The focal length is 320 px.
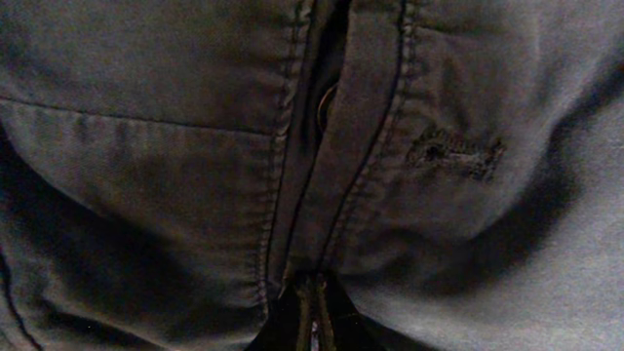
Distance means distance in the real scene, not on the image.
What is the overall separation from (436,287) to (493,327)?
0.096 ft

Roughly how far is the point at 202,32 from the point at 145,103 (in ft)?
0.077

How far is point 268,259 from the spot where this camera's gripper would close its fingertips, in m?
0.015

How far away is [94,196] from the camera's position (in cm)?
8.9

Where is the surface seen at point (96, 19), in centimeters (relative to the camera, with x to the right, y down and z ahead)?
(-5.1, -3.7, 7.3)

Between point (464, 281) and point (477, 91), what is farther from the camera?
point (464, 281)

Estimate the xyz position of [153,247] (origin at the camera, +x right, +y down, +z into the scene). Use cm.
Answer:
(-4.9, 2.2, 9.6)

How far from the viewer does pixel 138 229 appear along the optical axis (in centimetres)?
9.3

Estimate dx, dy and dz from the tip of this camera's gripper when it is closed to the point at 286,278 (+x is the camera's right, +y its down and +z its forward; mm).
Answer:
(-8, -2, 3)

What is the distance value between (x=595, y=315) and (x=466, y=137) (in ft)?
0.278

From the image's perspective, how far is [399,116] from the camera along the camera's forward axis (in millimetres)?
79

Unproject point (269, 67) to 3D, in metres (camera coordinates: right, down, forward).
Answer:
(-0.011, -0.026, 0.075)

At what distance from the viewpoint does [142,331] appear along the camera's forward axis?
0.105m

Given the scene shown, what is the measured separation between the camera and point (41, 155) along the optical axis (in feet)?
0.274

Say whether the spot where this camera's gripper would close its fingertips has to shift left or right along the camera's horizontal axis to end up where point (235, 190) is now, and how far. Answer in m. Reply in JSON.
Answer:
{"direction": "left", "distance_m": 0.021}

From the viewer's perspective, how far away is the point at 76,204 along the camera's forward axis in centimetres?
9.1

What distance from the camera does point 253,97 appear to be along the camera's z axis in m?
0.078

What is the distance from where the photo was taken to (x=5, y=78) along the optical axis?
0.077 metres

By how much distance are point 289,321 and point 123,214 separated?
0.059m

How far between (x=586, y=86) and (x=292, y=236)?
0.088 metres

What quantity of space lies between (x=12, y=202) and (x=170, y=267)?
0.155 ft

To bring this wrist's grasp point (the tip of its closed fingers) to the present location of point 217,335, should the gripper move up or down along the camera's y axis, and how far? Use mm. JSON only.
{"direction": "down", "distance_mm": 20}

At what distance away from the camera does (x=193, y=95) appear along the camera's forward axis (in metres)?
0.078
